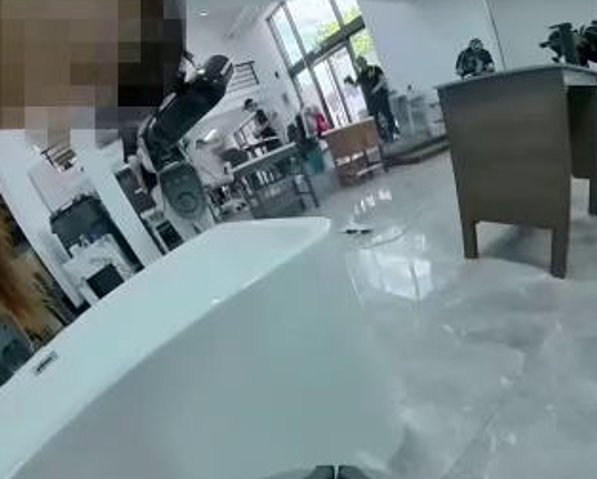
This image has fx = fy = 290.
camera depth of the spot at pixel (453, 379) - 0.677 m
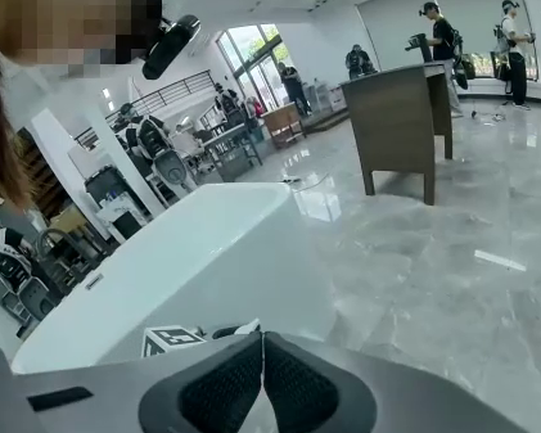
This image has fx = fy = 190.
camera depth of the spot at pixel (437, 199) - 0.992 m
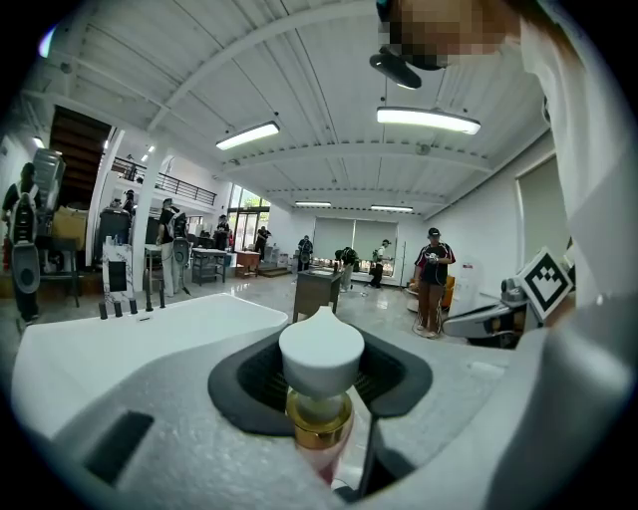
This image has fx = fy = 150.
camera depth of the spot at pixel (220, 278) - 3.719 m
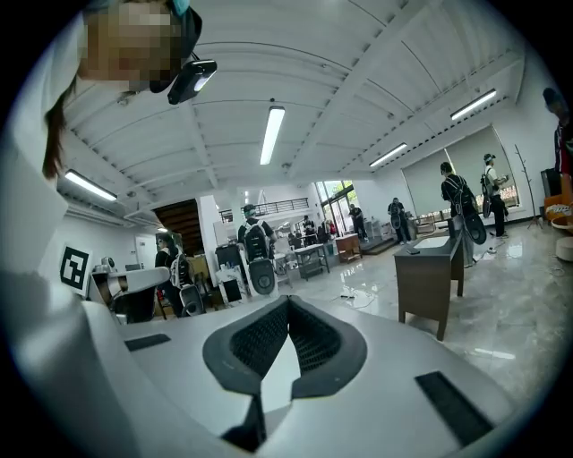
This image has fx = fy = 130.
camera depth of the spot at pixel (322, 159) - 3.315 m
